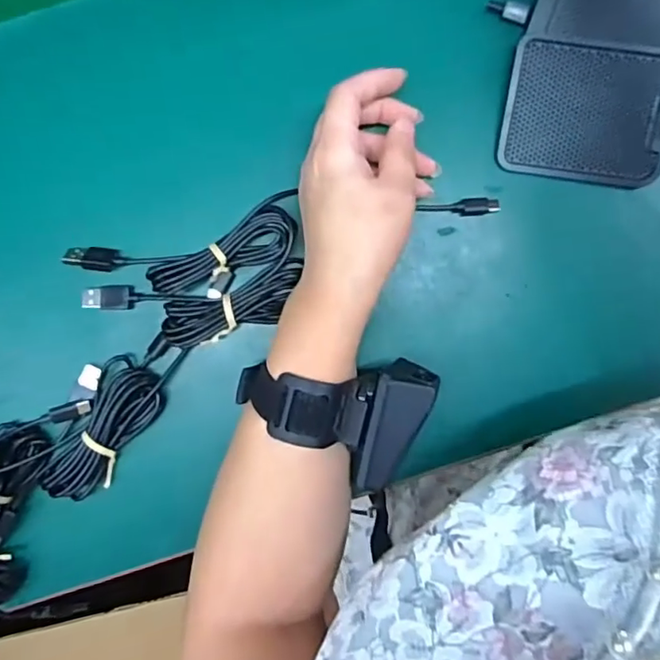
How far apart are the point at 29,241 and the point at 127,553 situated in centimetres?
22.0

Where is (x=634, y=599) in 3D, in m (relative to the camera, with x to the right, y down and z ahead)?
(0.104, 0.091, 0.199)

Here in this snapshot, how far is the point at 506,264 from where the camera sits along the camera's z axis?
13.74 inches

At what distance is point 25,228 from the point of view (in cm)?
36.7

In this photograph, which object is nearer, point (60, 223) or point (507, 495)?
point (507, 495)

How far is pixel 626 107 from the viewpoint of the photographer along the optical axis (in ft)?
1.09

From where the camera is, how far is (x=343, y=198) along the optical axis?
0.28 meters

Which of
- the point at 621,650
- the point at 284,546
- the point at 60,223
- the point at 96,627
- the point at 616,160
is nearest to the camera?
the point at 621,650

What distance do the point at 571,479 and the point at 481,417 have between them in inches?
4.79

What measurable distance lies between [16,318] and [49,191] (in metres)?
0.09

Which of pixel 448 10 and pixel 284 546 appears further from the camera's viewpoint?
pixel 448 10

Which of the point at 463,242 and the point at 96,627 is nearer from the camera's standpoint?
the point at 463,242

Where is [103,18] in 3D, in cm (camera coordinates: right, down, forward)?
(-14.9, -20.5, 35.4)

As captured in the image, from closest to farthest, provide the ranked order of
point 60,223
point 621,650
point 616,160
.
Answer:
point 621,650
point 616,160
point 60,223

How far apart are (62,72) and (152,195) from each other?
0.10 m

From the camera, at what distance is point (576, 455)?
0.813 ft

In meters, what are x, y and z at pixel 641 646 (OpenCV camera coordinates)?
(0.100, 0.101, 0.189)

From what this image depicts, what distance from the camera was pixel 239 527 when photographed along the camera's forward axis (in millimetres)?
298

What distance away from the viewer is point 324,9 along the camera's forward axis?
0.38 meters

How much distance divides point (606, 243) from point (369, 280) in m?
0.17

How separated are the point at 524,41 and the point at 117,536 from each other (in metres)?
0.40

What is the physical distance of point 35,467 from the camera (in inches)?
13.66

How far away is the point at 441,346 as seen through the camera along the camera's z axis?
35.3 centimetres
